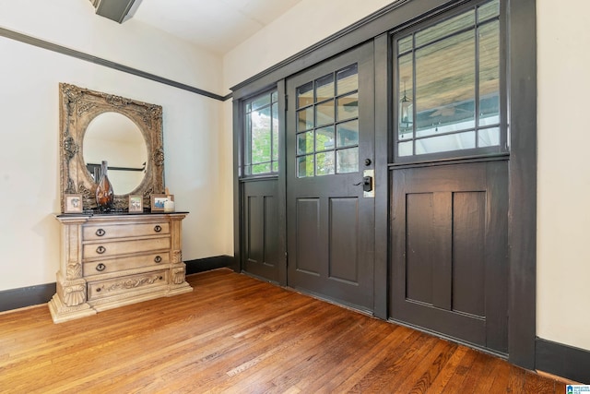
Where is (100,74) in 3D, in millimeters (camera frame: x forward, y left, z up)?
(2781, 2005, 1267)

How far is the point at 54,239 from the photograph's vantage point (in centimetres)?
249

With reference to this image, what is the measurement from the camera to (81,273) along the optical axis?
2.30 metres

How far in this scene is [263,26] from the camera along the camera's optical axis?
310 cm

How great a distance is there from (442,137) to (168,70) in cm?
310

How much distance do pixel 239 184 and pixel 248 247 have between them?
83cm

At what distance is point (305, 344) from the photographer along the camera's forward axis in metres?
1.74

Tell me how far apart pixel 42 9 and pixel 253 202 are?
268 cm

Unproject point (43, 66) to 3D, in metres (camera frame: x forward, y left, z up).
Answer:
(2.46, 2.29, 1.19)

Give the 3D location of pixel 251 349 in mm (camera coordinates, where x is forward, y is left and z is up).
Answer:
(1686, 274, -952)

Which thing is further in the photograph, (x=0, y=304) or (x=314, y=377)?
(x=0, y=304)

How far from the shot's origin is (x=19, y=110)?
2.34 m

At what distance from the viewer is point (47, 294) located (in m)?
2.44

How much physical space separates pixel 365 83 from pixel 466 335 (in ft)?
6.42

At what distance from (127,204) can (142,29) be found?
77.3 inches

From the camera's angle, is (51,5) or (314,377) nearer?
(314,377)

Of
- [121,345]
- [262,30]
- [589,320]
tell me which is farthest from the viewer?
[262,30]

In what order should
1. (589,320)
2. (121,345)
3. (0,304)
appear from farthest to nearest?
(0,304), (121,345), (589,320)

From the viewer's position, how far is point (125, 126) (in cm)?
294

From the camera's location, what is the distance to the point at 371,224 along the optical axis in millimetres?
2186

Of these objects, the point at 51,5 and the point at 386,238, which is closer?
the point at 386,238

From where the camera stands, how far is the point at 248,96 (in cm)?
343

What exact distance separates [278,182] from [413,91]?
1.56m
